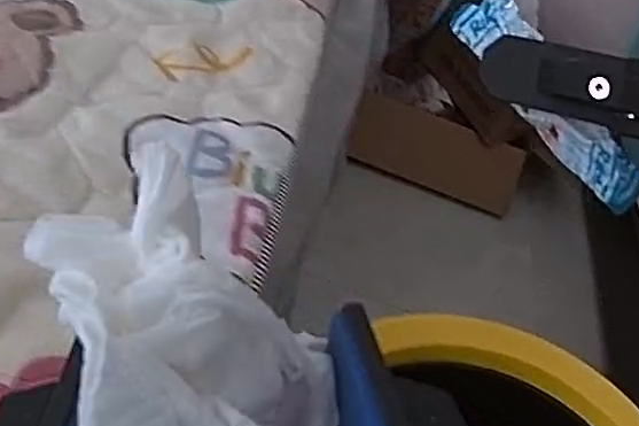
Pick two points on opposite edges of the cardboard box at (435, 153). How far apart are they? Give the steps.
Physical size ≈ 15.3 cm
Edge pixels: (423, 186), (449, 119)
Size in the image = √((449 - 423)² + (186 - 119)²) = 72 px
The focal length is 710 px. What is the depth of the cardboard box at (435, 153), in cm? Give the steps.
Distance from the camera = focal length × physical size / size in the image = 710 × 15.3 / 72 = 150.9 cm
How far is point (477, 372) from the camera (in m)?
0.38
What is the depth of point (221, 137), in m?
0.44
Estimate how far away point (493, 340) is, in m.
0.38
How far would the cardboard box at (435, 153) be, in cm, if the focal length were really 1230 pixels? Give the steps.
Distance from the camera = focal length × physical size / size in the image = 1230 × 15.3 / 72 = 261.4 cm
